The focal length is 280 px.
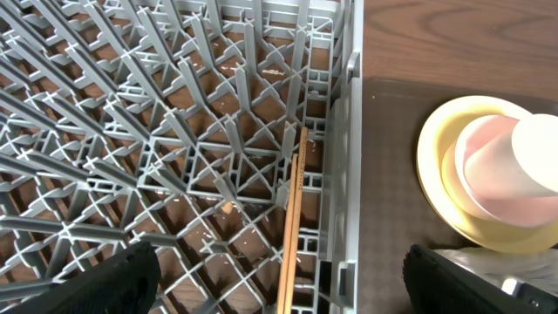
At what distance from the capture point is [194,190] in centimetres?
30.4

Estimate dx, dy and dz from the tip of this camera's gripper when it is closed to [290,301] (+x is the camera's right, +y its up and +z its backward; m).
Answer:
(0.010, -0.100, -0.168)

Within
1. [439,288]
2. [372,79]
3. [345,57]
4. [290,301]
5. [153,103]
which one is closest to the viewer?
[439,288]

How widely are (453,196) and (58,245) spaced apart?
41.1 cm

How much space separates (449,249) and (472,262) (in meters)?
0.024

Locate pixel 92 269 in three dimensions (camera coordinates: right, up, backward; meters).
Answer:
(-0.048, -0.028, -0.071)

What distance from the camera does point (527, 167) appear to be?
243mm

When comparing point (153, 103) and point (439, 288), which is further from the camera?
point (153, 103)

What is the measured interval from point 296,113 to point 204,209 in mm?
151

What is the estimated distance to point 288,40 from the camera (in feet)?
1.232

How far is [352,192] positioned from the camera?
8.77 inches

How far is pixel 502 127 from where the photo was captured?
0.297 meters

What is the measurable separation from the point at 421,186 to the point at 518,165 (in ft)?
0.304

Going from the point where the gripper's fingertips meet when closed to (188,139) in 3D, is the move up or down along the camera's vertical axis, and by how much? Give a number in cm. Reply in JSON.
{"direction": "up", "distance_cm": 5.2}

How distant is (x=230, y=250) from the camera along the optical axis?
294mm

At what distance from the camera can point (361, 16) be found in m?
0.281

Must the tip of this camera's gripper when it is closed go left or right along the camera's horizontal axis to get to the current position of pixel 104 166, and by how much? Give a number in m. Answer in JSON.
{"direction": "left", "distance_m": 0.156}

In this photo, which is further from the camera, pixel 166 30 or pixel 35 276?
pixel 166 30

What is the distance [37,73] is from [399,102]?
1.464 ft

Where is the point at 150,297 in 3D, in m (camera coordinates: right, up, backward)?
(-0.046, -0.049, -0.099)

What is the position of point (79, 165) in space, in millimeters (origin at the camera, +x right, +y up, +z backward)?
(-219, -8, -305)

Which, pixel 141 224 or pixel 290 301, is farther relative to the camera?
pixel 141 224

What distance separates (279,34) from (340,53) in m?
0.093

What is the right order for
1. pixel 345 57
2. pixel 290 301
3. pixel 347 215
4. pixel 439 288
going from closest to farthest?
1. pixel 439 288
2. pixel 347 215
3. pixel 290 301
4. pixel 345 57

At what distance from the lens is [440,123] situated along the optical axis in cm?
34.1

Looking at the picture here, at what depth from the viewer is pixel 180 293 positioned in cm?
28.0

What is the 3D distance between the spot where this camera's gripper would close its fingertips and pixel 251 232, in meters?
0.211
